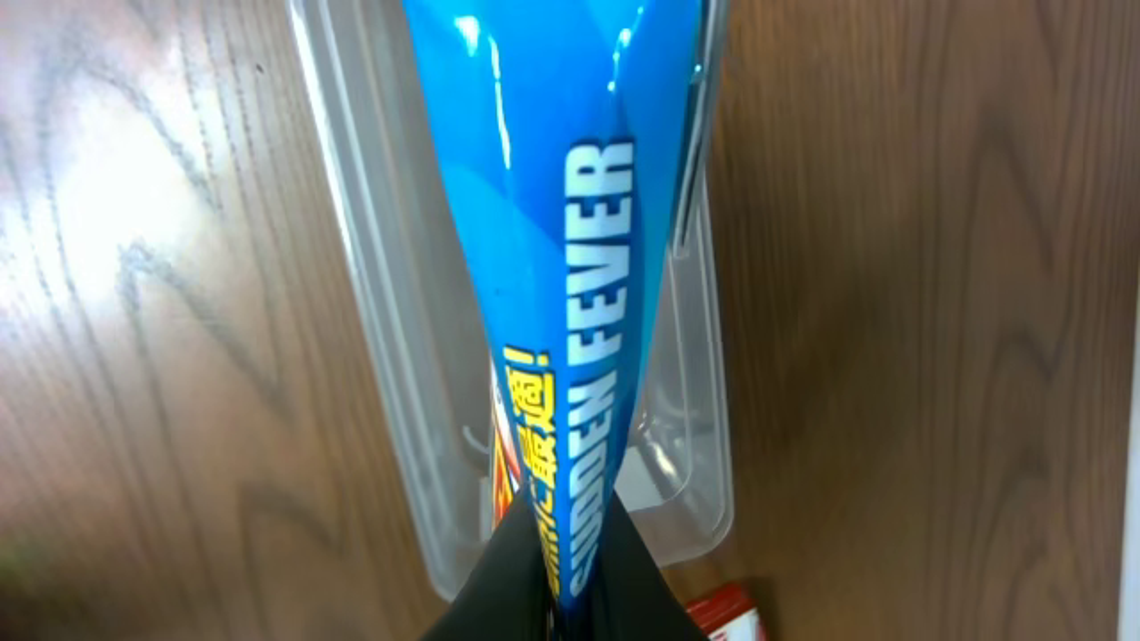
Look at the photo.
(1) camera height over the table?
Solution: 0.313m.
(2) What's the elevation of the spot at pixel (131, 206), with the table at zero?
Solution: 0.000m.
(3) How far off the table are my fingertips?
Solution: 0.229m.
